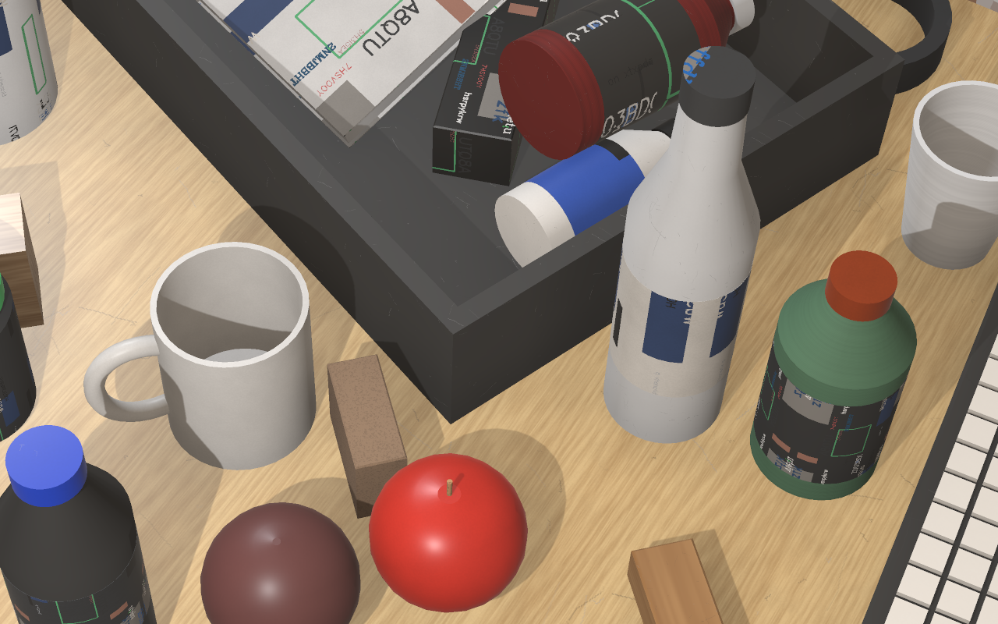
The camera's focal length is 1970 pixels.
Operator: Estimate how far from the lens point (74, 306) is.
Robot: 1014 mm
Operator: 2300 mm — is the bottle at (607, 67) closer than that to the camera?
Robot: yes
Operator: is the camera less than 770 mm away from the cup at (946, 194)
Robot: no
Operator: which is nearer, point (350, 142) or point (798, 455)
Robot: point (798, 455)
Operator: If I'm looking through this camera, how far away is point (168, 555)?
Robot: 927 mm
